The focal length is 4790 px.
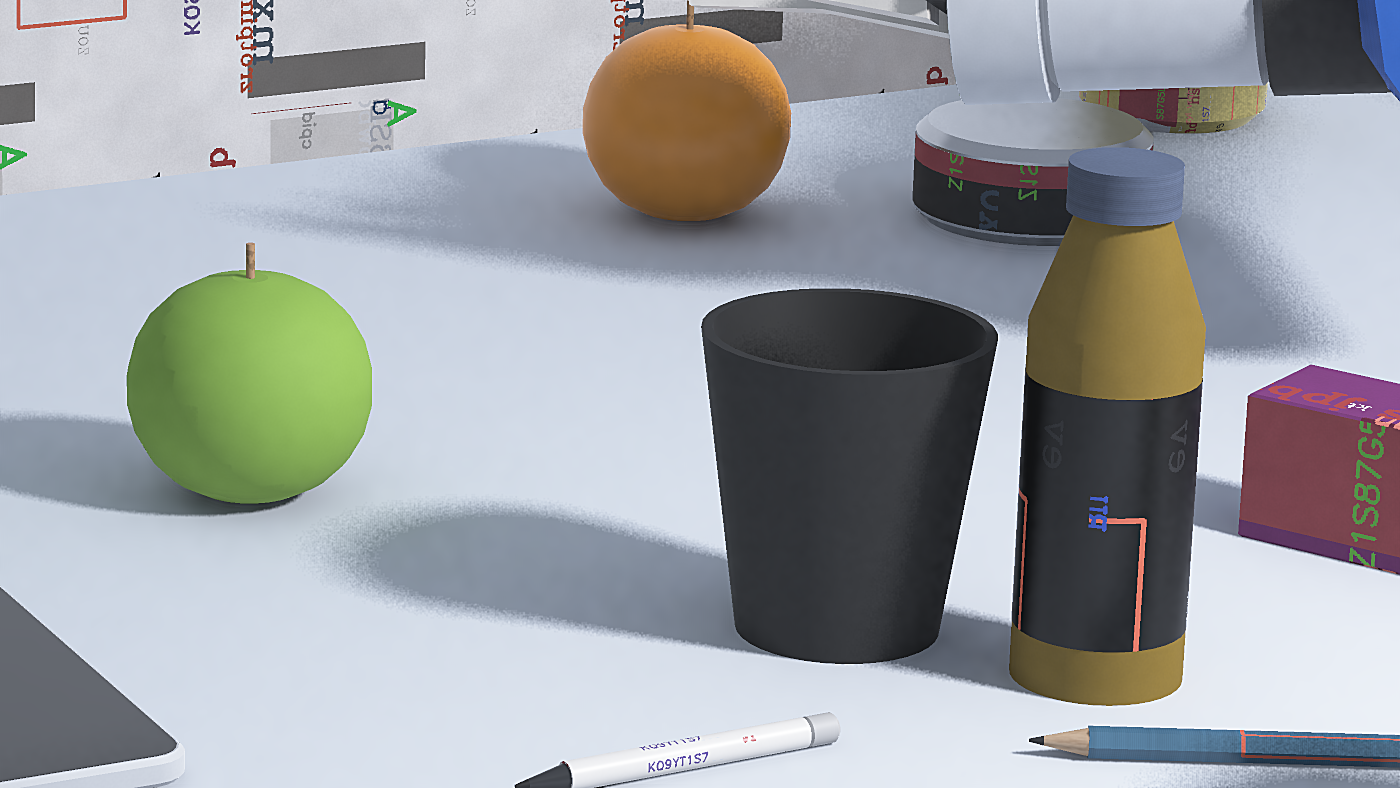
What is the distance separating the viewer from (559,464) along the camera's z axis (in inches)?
56.58

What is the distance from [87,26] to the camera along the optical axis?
77.73 inches

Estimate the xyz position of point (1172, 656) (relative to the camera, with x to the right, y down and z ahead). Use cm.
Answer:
(12.5, 6.9, 126.6)

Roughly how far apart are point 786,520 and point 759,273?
14.92 inches

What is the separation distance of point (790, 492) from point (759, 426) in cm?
1.9

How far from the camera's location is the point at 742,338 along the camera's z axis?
130.8 cm

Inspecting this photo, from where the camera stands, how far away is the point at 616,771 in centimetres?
119.3

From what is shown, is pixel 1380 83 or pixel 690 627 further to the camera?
pixel 1380 83

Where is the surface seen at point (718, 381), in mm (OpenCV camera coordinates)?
(5, -3, 1273)

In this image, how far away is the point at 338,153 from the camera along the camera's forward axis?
2.052 metres

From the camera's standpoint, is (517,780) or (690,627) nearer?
(517,780)

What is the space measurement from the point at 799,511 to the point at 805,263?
0.396m

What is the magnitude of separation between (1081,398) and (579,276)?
0.419 metres

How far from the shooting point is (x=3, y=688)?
1224mm

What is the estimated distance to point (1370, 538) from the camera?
1.368 m

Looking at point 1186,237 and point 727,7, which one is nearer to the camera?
point 727,7

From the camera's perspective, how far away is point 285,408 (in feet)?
4.461

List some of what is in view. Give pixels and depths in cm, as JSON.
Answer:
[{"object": "pen", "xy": [689, 753], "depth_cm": 120.4}, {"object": "cup", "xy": [843, 464], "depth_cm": 125.8}]
